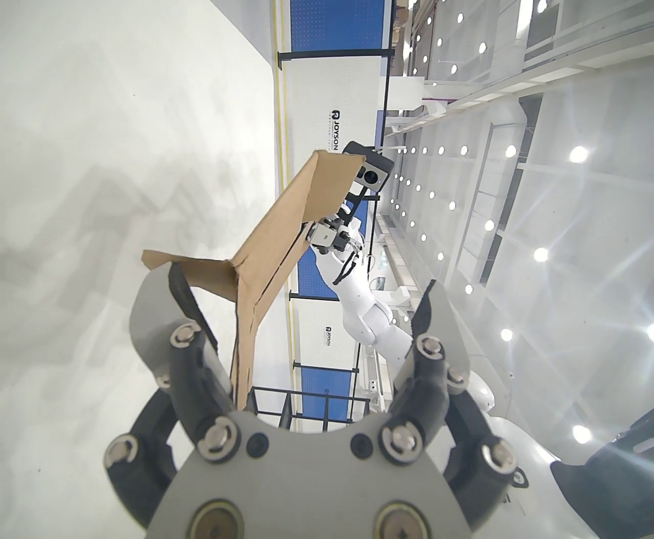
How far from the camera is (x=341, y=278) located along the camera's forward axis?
41.7 cm

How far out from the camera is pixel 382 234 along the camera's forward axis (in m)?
6.819

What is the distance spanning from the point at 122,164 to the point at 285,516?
0.252 m

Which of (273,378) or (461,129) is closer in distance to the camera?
(273,378)

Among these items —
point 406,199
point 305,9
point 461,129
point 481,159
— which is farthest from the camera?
point 406,199

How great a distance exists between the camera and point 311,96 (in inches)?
102.75

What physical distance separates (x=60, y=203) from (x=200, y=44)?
0.257 meters

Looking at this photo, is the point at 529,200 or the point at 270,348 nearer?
the point at 270,348

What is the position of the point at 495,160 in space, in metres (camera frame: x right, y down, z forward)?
(3.189, -1.977, 4.085)

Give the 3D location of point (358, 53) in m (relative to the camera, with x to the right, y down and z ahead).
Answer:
(0.465, -2.219, 2.350)

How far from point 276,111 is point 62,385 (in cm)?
301.0

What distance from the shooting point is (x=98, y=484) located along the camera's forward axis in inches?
7.22

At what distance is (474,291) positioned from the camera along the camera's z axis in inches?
180.99

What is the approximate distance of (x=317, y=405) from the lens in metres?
3.789

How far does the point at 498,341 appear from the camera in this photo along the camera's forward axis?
13.218ft

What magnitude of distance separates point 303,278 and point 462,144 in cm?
442.1

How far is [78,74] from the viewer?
144 mm

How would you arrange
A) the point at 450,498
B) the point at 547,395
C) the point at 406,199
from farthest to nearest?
the point at 406,199 > the point at 547,395 > the point at 450,498

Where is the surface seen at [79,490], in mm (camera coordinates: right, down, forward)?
(-180, 167, 164)

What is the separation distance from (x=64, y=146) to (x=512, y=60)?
16.930ft

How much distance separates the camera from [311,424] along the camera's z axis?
3934 millimetres

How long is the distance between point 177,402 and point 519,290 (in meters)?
4.813

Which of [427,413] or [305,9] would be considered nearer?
[427,413]
